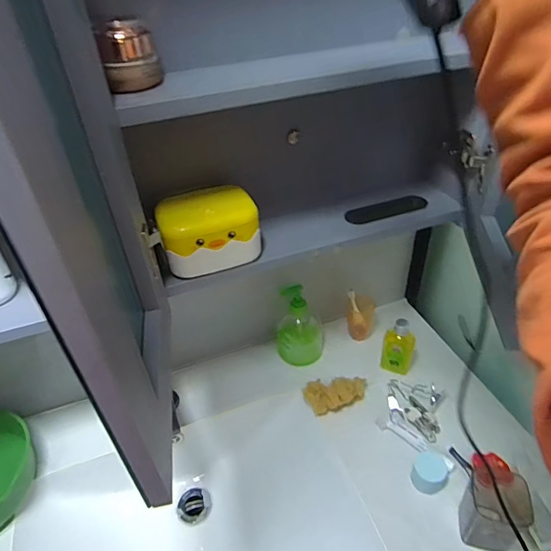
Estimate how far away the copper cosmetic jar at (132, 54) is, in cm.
43.8
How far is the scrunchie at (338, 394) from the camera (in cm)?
74.4
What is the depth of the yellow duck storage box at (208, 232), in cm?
55.8
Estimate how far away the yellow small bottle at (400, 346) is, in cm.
77.2
